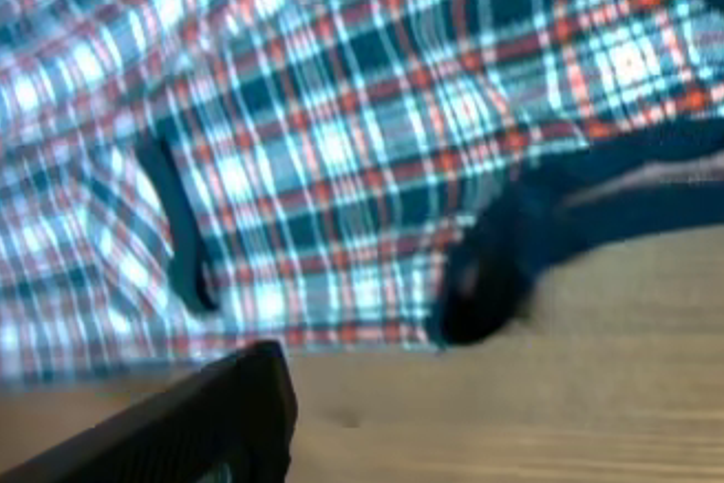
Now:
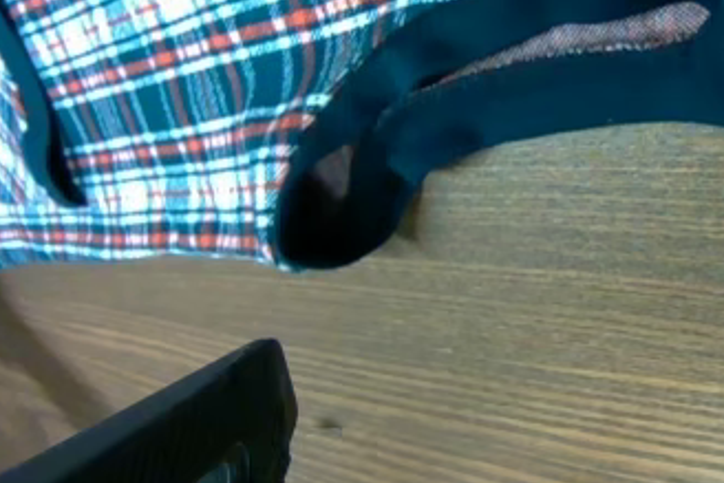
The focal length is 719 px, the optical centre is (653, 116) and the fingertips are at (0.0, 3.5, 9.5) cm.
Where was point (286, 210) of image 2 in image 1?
[440, 302]
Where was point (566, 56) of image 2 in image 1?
[658, 185]
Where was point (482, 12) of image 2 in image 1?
[599, 157]
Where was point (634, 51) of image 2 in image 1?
[707, 182]
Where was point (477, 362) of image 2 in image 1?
[575, 416]
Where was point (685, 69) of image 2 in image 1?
out of view
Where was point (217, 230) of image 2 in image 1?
[358, 326]
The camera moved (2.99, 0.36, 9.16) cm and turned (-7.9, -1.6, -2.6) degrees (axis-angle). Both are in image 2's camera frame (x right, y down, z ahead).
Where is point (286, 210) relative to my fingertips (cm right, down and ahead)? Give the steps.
In image 1: (440, 302)
Lens distortion: small
Without the rotation = (440, 302) rotated by (7.9, 1.6, 2.6) degrees = (461, 189)
Shift in x = 461 - 286 = 175 px
Pixels from centre = 461 - 653 = -192 px
Depth = (focal length · move right - pixels from centre · move ahead) / shift = (719 · 2.99 - (-192) · 9.16) / 175 = (2149.81 - (-1758.72)) / 175 = 3908.53 / 175 = 22.3 cm
Right of the camera = (x - centre x) · depth / focal length = (286 - 653) · 22.3 / 719 = -11.4 cm
Down from the camera = (y - centre y) · depth / focal length = (210 - 116) · 22.3 / 719 = 2.9 cm
From the fingertips = (right, down, depth) - fingertips = (-11.4, 2.9, 22.3) - (0.0, 3.5, 9.5) = (-11.4, -0.6, 12.8) cm
Between the fingers? no
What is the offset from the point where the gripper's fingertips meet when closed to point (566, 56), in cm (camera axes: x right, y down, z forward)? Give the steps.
In image 1: (658, 185)
Lens distortion: small
Without the rotation = (658, 185) rotated by (7.9, 1.6, 2.6) degrees = (677, 86)
Shift in x = 677 - 566 = 111 px
Pixels from centre = 677 - 653 = 24 px
Depth = (focal length · move right - pixels from centre · move ahead) / shift = (719 · 2.99 - 24 · 9.16) / 111 = (2149.81 - 219.84) / 111 = 1929.97 / 111 = 17.4 cm
Right of the camera = (x - centre x) · depth / focal length = (566 - 653) · 17.4 / 719 = -2.1 cm
Down from the camera = (y - centre y) · depth / focal length = (56 - 116) · 17.4 / 719 = -1.5 cm
From the fingertips = (right, down, depth) - fingertips = (-2.1, -1.5, 17.4) - (0.0, 3.5, 9.5) = (-2.1, -5.0, 7.9) cm
Between the fingers? no
